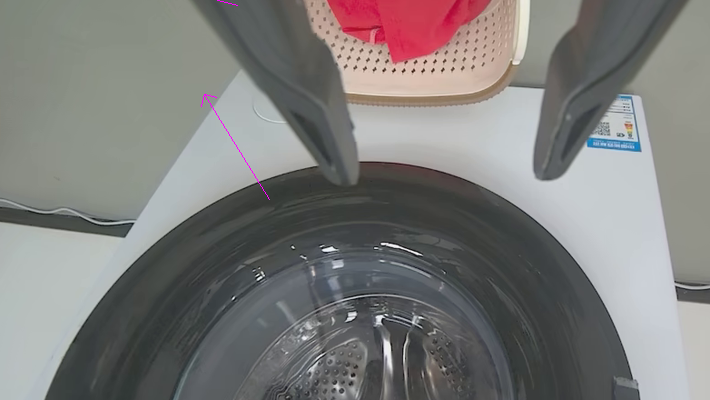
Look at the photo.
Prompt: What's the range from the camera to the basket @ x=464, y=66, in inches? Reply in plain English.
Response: The distance from the camera to the basket @ x=464, y=66 comes out to 21 inches.

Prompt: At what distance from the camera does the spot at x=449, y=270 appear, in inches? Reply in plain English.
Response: The camera depth at the spot at x=449, y=270 is 18 inches.

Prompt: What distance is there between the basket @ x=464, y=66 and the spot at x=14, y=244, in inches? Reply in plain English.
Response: As the crow flies, the basket @ x=464, y=66 to the spot at x=14, y=244 is 47 inches.

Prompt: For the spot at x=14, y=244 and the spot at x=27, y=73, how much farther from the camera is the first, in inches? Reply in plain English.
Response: Relative to the camera, the spot at x=14, y=244 is deeper than the spot at x=27, y=73 by 11 inches.

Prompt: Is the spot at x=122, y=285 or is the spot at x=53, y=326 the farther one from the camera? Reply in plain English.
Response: Of the spot at x=122, y=285 and the spot at x=53, y=326, the one farther from the camera is the spot at x=53, y=326.

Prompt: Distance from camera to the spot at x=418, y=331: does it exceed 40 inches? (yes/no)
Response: no

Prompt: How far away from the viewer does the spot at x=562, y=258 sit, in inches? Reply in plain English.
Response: In this image, the depth of the spot at x=562, y=258 is roughly 16 inches.

